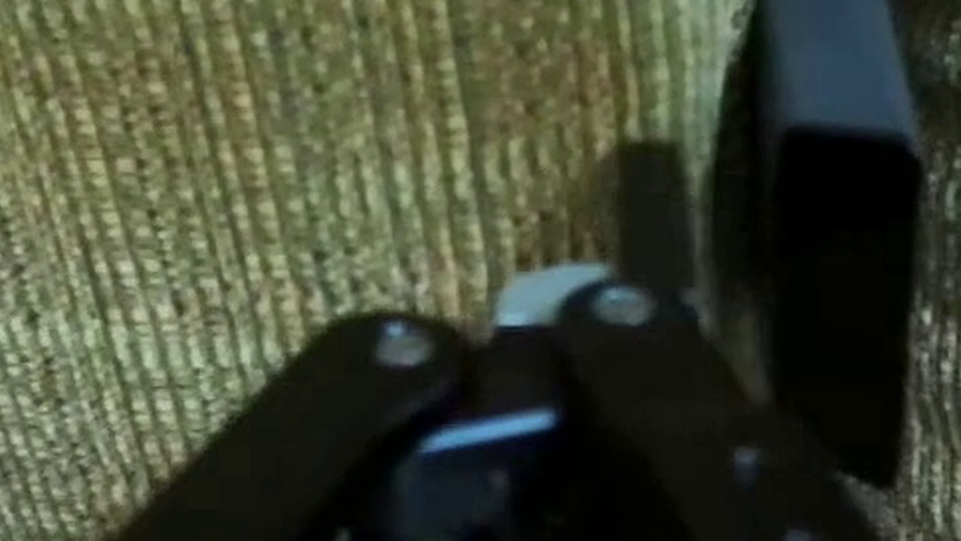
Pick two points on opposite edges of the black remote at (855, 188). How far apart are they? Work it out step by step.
True size ≈ 1.8 cm
Edges: (758, 187), (923, 190)
Size in pixels = √((923 - 758)² + (190 - 187)²) = 165 px
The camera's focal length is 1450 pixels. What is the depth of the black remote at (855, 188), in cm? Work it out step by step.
Distance = focal length · true size / size in pixels = 1450 · 1.8 / 165 = 15.8 cm
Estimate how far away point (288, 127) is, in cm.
17.1
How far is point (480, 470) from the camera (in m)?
0.116
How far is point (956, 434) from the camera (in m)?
0.223
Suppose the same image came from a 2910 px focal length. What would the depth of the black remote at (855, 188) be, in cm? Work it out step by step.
Distance = focal length · true size / size in pixels = 2910 · 1.8 / 165 = 31.7 cm
